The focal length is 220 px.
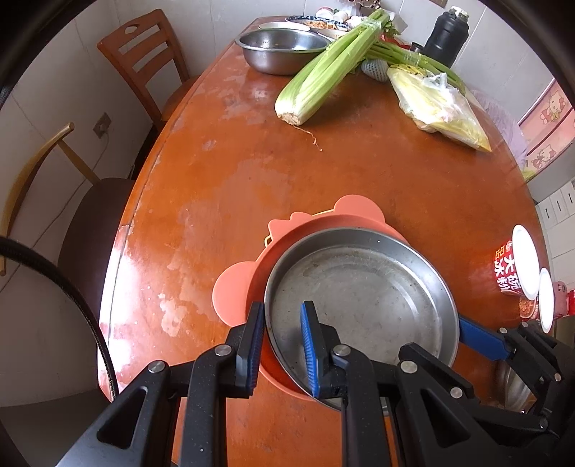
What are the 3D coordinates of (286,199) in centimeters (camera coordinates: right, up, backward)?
(0.1, 5.0, -21.4)

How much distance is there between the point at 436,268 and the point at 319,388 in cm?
20.9

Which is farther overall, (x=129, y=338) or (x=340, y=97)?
(x=340, y=97)

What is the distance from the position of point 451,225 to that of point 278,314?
0.801 ft

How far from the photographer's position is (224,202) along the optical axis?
0.209 m

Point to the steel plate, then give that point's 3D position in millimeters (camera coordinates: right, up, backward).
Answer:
(363, 291), at (55, -29, -148)

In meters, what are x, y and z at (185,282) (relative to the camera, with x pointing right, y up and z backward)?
(-0.090, -0.028, -0.183)

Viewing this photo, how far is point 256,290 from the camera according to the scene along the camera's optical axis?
5.57 inches

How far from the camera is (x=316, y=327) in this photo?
95mm

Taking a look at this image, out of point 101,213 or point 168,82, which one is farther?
point 168,82

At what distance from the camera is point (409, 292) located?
0.148 metres

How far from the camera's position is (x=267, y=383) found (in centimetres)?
16.1

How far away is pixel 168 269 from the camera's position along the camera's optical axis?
0.185m

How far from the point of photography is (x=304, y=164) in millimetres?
229

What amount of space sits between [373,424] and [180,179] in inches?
10.04

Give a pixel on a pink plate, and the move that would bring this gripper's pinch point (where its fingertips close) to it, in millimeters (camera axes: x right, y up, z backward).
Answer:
(234,291), offset (-34, 8, -13)

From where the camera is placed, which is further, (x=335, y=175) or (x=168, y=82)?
(x=168, y=82)

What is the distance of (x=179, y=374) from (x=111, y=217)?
2.203ft

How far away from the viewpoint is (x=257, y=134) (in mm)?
241

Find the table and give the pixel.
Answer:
(323,172)
